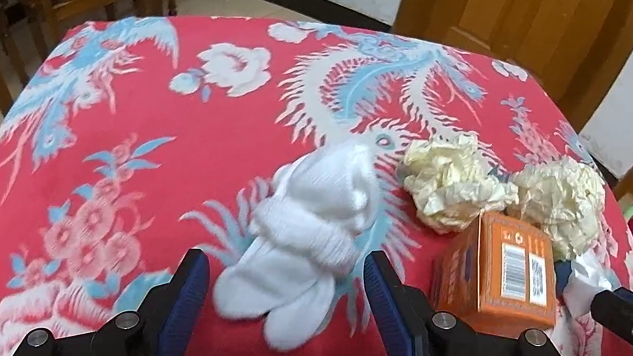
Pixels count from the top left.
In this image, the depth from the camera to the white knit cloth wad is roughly 11.3 centimeters.
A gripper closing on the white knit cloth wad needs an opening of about 4.5 centimeters.
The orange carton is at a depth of 10.0 centimeters.
